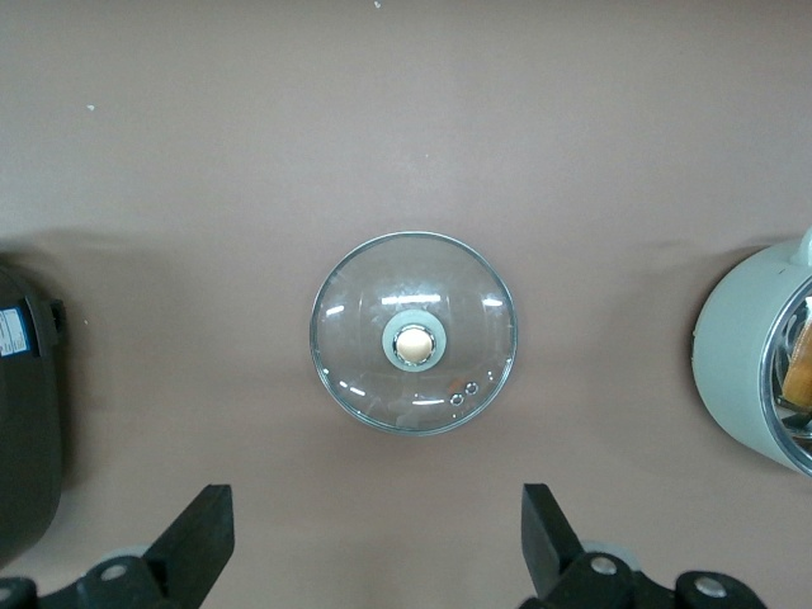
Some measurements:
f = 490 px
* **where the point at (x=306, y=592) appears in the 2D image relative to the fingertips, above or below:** Below.
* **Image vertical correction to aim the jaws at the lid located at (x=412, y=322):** Up.
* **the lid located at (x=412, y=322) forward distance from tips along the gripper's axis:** 0.372 m.
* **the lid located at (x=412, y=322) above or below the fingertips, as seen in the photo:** Above.
